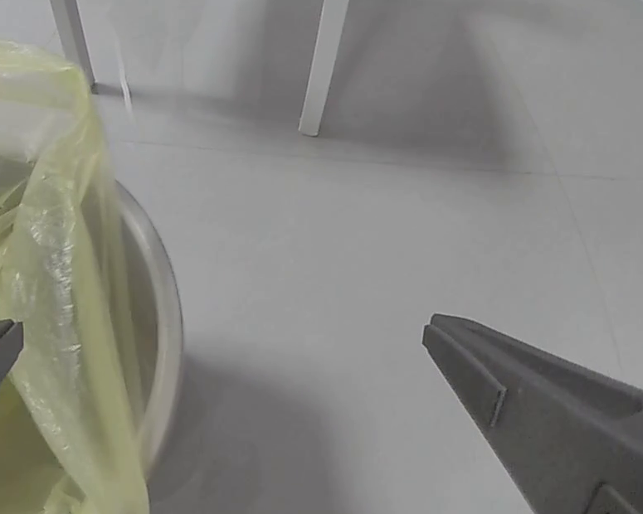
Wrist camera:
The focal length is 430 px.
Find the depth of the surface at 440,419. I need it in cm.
42.4
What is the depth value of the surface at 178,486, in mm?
355
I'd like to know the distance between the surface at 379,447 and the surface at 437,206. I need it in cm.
27.9
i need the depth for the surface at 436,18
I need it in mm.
730
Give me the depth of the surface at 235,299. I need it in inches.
17.2
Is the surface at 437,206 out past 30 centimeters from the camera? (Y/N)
Y
